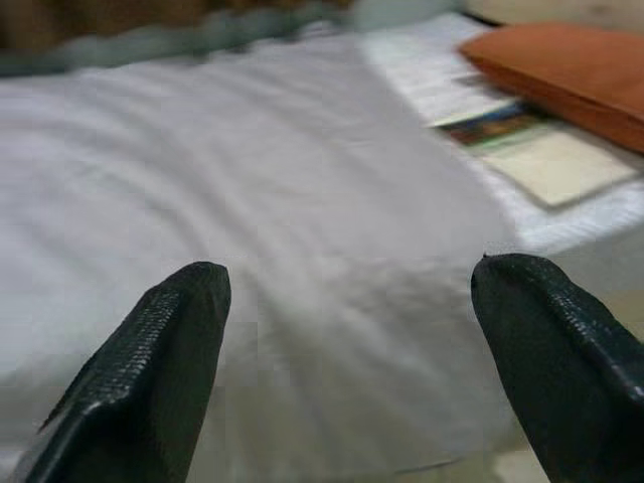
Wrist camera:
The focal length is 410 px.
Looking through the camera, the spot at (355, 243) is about 49cm away.
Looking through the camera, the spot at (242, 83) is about 94cm away.
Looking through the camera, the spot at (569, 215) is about 54cm away.
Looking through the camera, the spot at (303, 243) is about 47cm away.
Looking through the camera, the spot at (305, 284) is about 45cm away.
